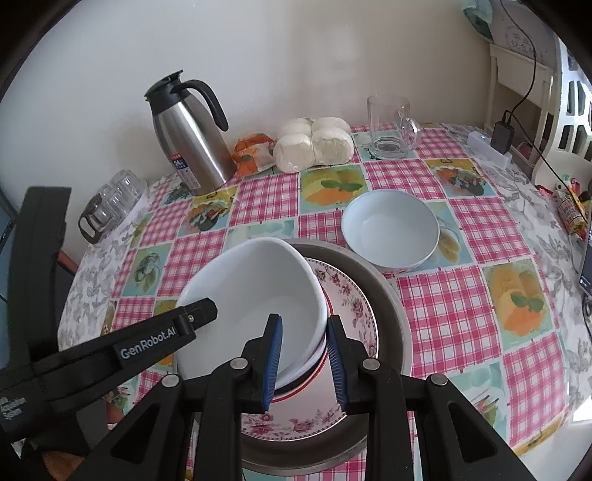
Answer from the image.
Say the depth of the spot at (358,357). approximately 3.2 inches
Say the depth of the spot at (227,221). approximately 15.2 inches
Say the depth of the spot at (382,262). approximately 9.6 inches
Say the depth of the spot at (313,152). approximately 14.8 inches
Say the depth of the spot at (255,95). approximately 17.8 inches
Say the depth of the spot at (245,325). approximately 6.5 inches
